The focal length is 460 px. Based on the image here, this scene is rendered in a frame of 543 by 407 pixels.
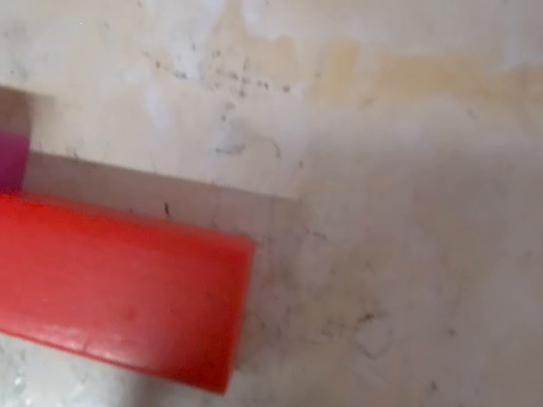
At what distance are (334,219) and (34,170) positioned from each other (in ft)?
0.241

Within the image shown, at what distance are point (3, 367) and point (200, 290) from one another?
62 millimetres

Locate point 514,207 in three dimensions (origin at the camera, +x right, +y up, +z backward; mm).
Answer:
(47, -1, -101)

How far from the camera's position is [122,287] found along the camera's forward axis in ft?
0.298

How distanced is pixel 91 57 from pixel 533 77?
0.312ft

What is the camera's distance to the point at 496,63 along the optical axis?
102 millimetres

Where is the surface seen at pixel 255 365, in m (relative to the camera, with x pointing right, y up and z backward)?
(-0.004, -0.034, -0.103)

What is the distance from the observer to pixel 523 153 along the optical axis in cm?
10.1

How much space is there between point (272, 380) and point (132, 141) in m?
0.061

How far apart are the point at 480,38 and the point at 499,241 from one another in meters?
0.038

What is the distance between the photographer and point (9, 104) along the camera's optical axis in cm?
10.8

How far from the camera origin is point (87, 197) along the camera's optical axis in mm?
107

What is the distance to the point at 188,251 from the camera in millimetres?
90

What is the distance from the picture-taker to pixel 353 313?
10.2 centimetres

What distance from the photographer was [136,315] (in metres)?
0.091

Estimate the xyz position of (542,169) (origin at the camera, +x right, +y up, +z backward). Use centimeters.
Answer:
(5.2, 0.6, -10.1)

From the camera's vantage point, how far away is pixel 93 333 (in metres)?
0.091

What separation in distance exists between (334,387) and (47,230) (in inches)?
2.76
